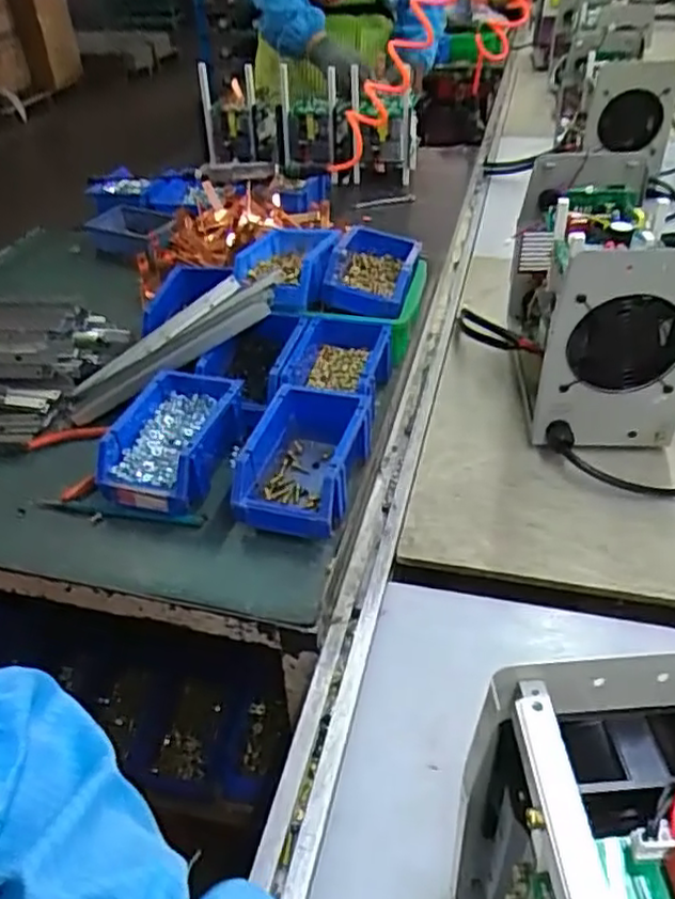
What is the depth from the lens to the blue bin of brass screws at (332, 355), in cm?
83.3
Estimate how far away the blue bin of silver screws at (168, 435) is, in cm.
74.9
